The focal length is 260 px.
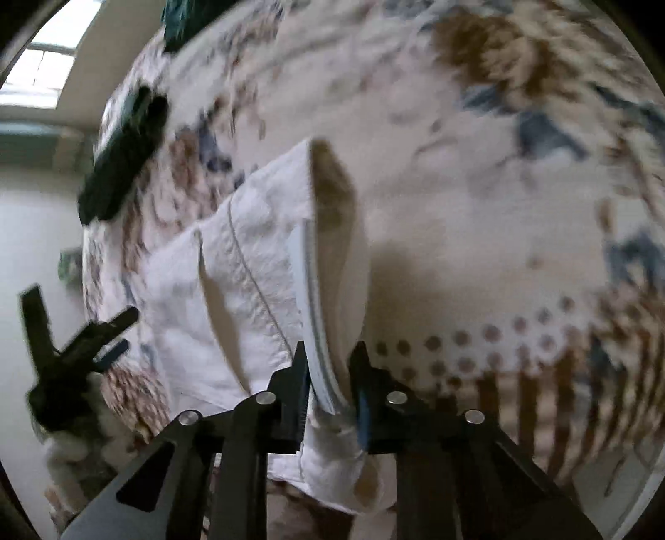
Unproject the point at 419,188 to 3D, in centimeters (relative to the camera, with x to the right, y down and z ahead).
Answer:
(5.8, -6.2, 15.1)

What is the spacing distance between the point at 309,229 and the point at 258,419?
0.215 feet

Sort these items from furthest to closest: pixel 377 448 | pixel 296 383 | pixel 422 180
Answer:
pixel 422 180 > pixel 296 383 > pixel 377 448

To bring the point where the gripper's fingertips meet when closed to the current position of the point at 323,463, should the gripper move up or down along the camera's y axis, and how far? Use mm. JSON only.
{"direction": "down", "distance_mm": 54}

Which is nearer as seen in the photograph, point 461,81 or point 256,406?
point 256,406

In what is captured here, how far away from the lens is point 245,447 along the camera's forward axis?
0.058 m

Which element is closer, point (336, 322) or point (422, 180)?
point (336, 322)

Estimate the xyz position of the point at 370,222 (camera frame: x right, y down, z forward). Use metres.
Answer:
(0.027, -0.041, 0.166)

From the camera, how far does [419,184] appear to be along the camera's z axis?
5.92 inches

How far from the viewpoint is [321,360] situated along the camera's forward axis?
0.093 meters

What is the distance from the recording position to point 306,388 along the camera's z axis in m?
0.091

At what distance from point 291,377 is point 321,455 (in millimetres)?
51

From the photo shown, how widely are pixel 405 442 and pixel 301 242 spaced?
74mm

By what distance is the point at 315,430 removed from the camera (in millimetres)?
102

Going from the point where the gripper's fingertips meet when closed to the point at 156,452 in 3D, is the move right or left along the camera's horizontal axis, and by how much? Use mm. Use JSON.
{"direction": "left", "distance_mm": 55}

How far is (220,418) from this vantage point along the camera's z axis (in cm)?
7.3

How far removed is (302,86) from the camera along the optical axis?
18.7cm

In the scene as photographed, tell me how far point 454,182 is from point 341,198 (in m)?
0.086

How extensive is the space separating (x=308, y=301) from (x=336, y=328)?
1.7 cm

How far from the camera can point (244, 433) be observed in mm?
63

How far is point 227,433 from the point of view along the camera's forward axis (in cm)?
6.2

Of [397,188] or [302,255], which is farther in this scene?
[397,188]

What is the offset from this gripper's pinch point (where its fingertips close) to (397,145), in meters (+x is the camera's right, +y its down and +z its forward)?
(0.045, -0.132, 0.025)

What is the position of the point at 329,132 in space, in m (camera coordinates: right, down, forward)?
(0.000, -0.118, 0.175)

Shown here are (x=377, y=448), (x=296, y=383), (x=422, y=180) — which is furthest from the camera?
(x=422, y=180)

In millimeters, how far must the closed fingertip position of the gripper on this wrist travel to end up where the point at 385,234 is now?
84

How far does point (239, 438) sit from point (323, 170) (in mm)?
104
